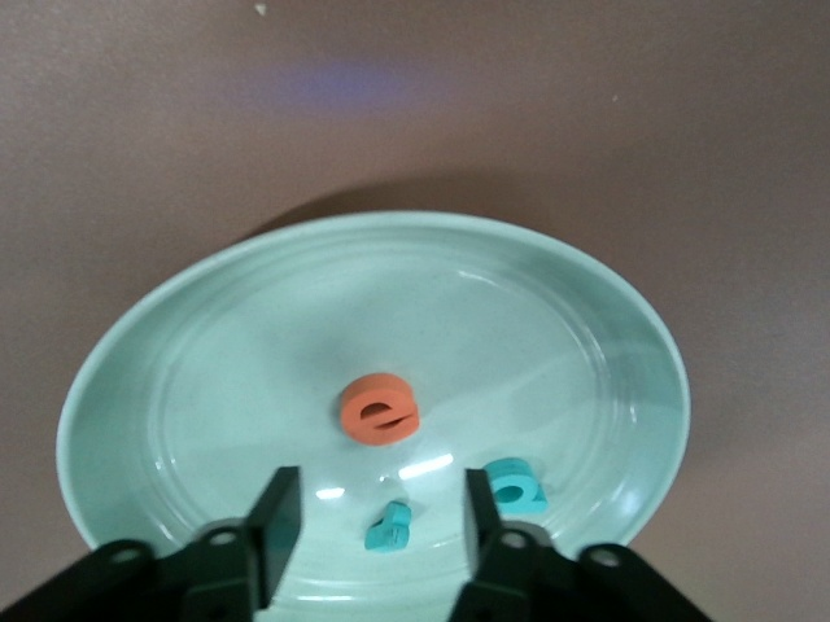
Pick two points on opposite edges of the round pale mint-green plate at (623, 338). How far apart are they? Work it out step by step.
Physical size ≈ 18.6 cm
Opposite edges: (61, 416), (690, 416)
Size in the image = 690 − 61 = 629 px
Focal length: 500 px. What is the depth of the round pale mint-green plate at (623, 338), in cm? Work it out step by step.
Depth = focal length × physical size ÷ size in the image = 500 × 18.6 ÷ 629 = 14.8 cm
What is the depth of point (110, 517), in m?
0.17
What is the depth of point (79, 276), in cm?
14.0
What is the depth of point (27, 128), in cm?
11.9
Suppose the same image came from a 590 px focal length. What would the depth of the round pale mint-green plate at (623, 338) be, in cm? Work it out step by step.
Depth = focal length × physical size ÷ size in the image = 590 × 18.6 ÷ 629 = 17.4 cm
